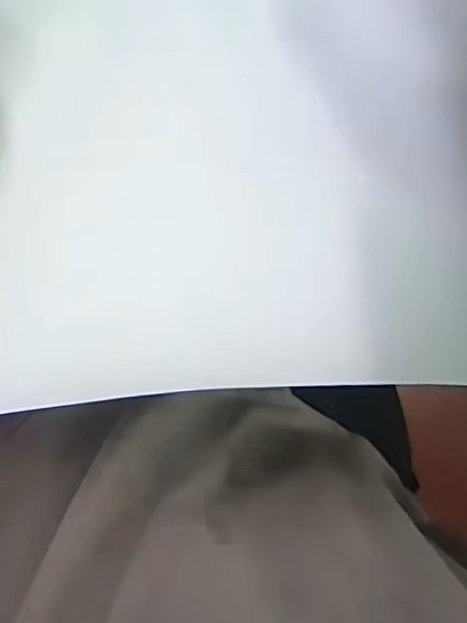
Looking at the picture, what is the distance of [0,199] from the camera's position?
250 millimetres

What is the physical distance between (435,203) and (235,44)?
0.133m

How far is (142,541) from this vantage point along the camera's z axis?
271mm

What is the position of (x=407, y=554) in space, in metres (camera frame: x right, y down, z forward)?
(0.068, 0.095, 0.281)

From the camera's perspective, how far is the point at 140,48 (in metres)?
0.262

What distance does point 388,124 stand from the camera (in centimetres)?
28.1

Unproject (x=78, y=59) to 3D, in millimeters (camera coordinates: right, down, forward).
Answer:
(-83, -135, 251)

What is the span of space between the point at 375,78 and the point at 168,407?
0.229 meters

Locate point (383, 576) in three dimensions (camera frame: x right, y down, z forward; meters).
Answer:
(0.055, 0.099, 0.268)

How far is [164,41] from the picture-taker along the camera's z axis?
264mm

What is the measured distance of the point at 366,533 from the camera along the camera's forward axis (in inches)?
11.42

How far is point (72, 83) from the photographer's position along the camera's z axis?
25.5 centimetres

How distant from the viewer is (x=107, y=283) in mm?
292

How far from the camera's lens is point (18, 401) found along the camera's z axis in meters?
0.276
